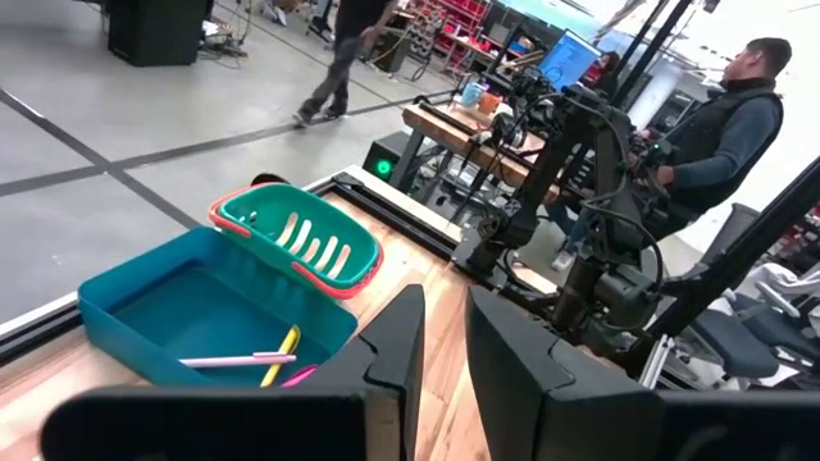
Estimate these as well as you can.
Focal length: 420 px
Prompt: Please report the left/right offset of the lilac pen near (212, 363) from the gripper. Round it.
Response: Probably 9 inches to the left.

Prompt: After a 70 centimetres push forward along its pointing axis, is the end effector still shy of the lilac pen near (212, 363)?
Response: no

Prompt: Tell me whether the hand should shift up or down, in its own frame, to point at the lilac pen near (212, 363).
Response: Move down.

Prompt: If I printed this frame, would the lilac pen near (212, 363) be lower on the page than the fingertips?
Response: Yes.

